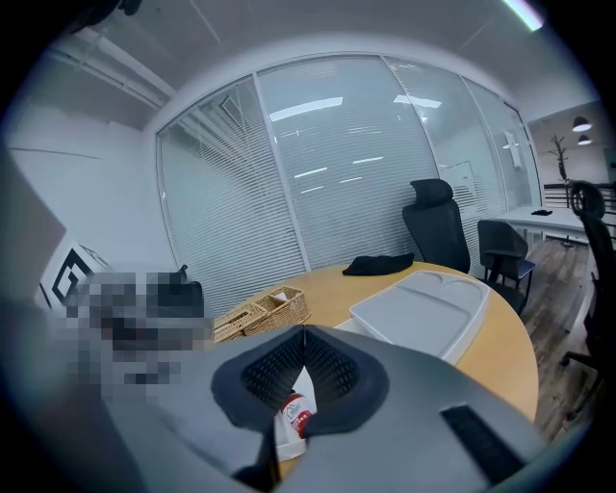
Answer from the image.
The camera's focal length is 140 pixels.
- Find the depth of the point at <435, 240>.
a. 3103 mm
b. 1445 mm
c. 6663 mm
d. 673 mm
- d. 673 mm
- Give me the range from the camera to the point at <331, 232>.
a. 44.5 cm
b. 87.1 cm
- b. 87.1 cm
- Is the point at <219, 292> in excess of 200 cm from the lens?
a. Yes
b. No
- b. No
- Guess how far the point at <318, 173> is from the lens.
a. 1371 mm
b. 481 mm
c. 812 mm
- c. 812 mm
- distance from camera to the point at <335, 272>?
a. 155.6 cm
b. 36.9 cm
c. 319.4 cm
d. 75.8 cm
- d. 75.8 cm
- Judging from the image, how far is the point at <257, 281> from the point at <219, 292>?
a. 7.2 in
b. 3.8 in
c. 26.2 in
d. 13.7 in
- d. 13.7 in
